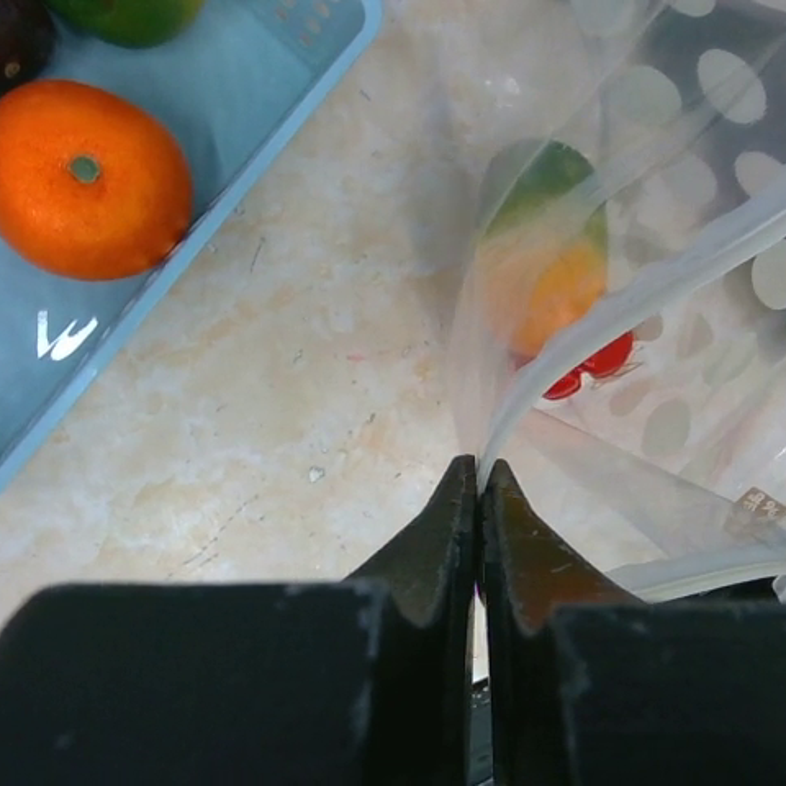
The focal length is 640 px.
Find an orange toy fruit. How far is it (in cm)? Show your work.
Location: (82, 180)
Opposite edges: (38, 266), (122, 99)
Size in the image = sqrt((122 - 38)^2 + (266 - 99)^2) = 187 px
True size: about 7.4 cm
Depth = focal length * true size / size in the image = 640 * 7.4 / 187 = 25.3 cm
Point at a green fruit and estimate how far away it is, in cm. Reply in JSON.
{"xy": [126, 23], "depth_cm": 25.6}
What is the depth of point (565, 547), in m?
0.093
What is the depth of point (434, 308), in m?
0.374
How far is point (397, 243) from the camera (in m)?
0.359
